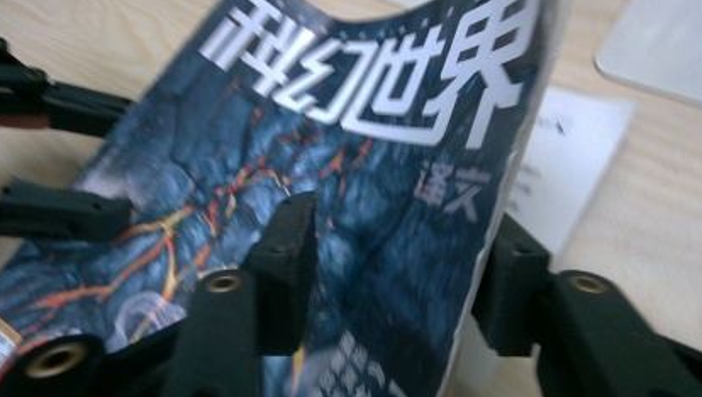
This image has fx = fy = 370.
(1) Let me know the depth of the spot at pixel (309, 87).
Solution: Approximately 17 cm
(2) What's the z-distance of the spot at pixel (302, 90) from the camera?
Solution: Approximately 17 cm
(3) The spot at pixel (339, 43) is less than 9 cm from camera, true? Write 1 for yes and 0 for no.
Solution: 0
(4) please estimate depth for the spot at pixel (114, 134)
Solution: Approximately 17 cm
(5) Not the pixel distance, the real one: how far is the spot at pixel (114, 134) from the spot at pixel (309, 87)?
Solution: Approximately 10 cm
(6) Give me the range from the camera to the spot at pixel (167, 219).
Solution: Approximately 16 cm
